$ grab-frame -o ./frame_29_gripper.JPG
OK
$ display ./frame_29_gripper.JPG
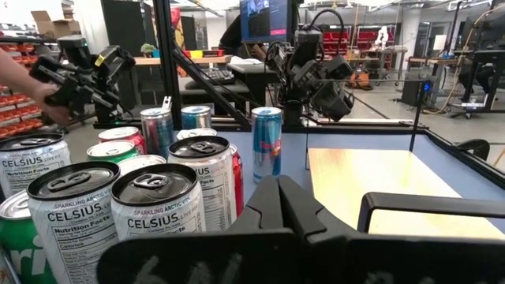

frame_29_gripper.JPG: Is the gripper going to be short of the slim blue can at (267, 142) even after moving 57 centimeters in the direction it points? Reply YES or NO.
NO
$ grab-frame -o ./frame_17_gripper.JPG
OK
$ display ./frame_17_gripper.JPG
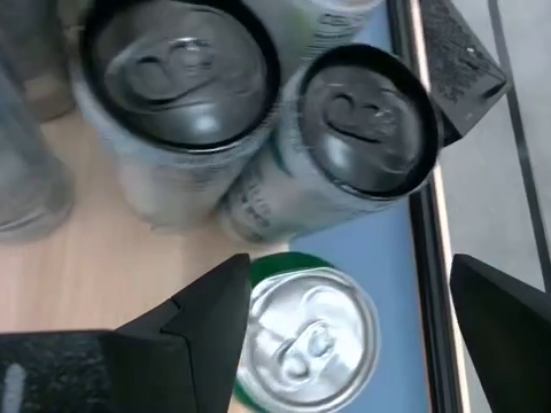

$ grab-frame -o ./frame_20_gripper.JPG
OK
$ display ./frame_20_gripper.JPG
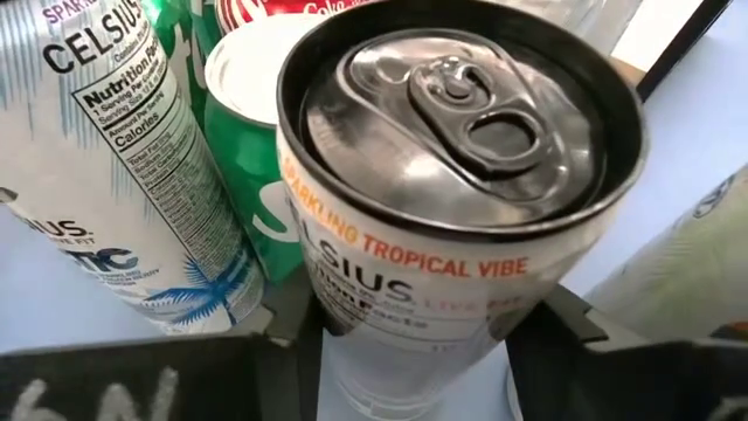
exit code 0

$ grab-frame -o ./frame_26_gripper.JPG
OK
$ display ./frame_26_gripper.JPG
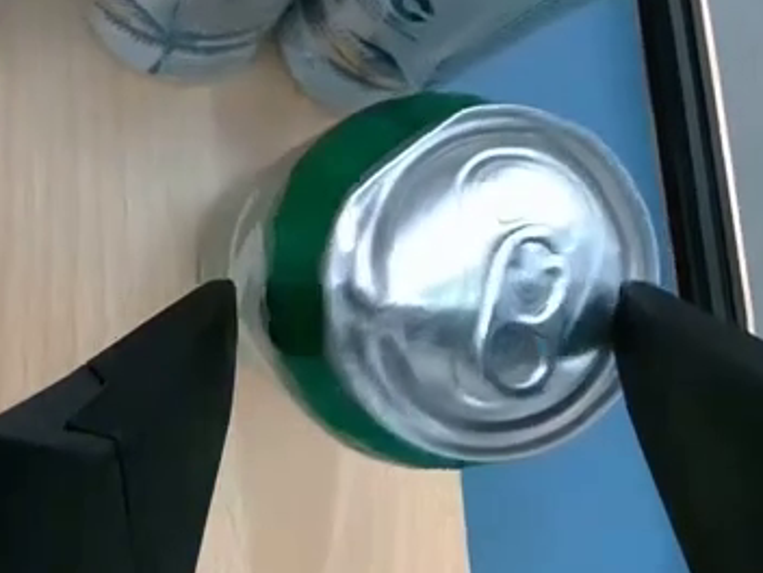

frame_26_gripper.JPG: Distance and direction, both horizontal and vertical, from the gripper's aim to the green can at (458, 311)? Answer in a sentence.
You'd go 0.2 centimeters to the right and 0.5 centimeters up.
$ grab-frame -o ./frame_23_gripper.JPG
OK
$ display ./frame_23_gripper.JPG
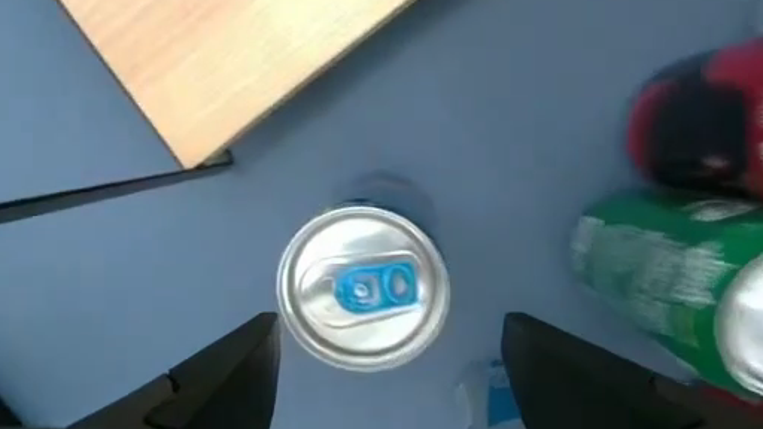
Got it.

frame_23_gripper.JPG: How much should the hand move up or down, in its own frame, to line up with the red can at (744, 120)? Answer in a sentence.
Go 4.2 centimeters up.
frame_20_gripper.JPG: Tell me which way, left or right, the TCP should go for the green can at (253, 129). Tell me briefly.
Left, that's it.
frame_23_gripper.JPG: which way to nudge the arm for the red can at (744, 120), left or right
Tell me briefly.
Right, judging by the image.
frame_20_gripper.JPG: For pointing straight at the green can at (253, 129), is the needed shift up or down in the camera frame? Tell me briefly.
Should be up.
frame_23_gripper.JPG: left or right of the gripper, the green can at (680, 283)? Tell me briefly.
Right, judging by the image.
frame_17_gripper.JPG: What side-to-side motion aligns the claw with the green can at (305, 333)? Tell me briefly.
Around 1.6 centimeters to the left.
